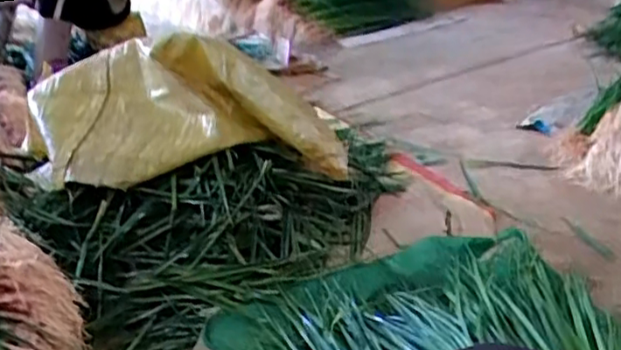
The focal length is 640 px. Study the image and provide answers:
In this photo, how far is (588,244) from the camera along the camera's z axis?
1.101m

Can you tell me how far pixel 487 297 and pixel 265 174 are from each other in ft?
1.318

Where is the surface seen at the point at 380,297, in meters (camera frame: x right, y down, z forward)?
(0.105, 0.181, 0.958)

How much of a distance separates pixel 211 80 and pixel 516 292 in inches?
23.48

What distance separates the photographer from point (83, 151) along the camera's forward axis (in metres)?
1.050

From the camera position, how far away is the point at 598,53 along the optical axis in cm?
212.2

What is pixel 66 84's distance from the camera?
1.132 m

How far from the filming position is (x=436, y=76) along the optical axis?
186.3cm

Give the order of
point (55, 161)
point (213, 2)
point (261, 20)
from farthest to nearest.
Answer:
point (213, 2) → point (261, 20) → point (55, 161)

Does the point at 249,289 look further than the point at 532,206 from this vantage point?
No

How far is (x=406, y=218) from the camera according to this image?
119.4 centimetres

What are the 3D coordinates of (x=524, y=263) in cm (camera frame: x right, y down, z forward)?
(33.9, 14.1, 102.0)

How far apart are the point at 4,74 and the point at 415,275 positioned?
1.483 meters

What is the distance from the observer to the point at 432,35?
1.899 metres

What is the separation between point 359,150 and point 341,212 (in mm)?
249

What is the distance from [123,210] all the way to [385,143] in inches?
25.58

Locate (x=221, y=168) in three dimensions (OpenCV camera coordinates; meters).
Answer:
(-0.146, -0.011, 1.056)

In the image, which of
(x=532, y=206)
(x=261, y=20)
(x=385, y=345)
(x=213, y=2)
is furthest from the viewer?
(x=213, y=2)

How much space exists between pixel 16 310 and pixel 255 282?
0.352 meters

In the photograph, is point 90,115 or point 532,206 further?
point 532,206

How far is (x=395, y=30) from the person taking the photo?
174.5 centimetres

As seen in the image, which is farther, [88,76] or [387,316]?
[88,76]

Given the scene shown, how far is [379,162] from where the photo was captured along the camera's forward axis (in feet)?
4.520
